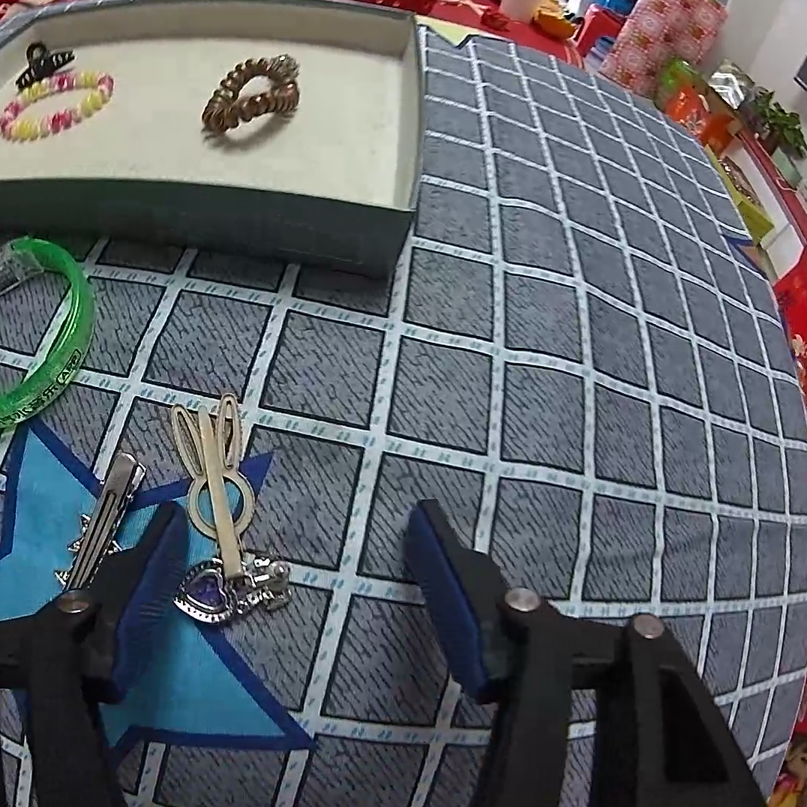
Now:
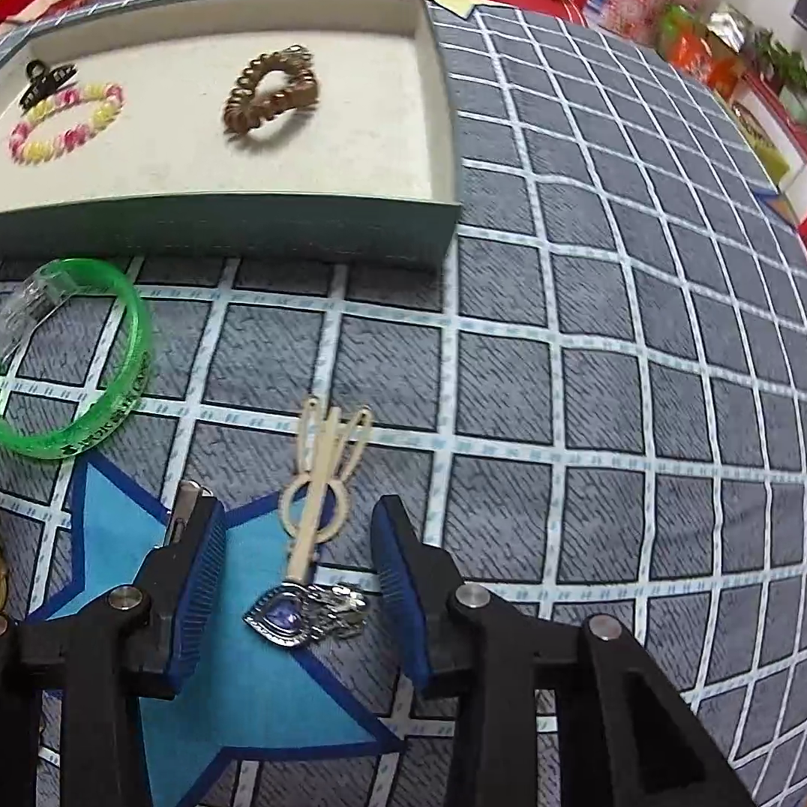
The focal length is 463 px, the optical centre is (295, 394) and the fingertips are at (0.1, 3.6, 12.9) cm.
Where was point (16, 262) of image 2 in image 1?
out of view
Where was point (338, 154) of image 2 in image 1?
[307, 160]
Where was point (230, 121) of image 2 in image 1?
[209, 119]
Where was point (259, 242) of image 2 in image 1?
[219, 234]
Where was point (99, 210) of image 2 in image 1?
[75, 189]
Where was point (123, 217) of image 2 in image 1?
[96, 198]
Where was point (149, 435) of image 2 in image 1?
[89, 407]
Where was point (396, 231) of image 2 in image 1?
[350, 234]
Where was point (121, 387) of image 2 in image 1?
[61, 360]
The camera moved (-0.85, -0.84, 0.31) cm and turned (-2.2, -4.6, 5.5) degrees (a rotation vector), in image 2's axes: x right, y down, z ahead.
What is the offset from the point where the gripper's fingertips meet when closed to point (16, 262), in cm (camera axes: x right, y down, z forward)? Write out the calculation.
Same point in image 1: out of view, so can't triangulate
Depth by eye ≈ 17.5 cm
Right of the camera ≈ -12.6 cm
Down from the camera ≈ -6.0 cm
From the fingertips = (right, down, depth) - fingertips = (-12.6, -6.0, 17.5) - (0.1, 3.6, 12.9) = (-12.7, -9.6, 4.6) cm
If I closed now, would that point be between the fingertips? no
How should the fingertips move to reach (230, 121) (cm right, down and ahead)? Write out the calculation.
Same point in image 1: (209, 119)
Lens distortion: too large to triangulate
Depth by eye ≈ 17.9 cm
Right of the camera ≈ -2.9 cm
Down from the camera ≈ -12.2 cm
From the fingertips = (right, down, depth) - fingertips = (-2.9, -12.2, 17.9) - (0.1, 3.6, 12.9) = (-3.0, -15.8, 5.0) cm
If I closed now, would that point be between the fingertips? no
